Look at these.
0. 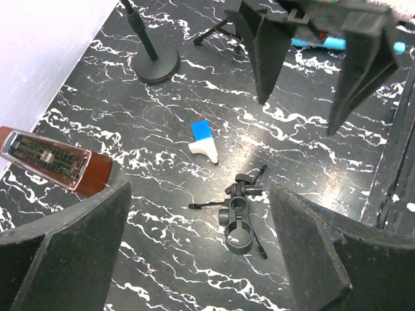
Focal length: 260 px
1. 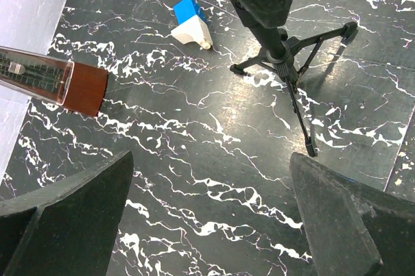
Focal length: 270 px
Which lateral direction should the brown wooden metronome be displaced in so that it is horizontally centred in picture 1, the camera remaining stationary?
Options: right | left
right

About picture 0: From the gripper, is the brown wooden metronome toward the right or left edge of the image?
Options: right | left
left

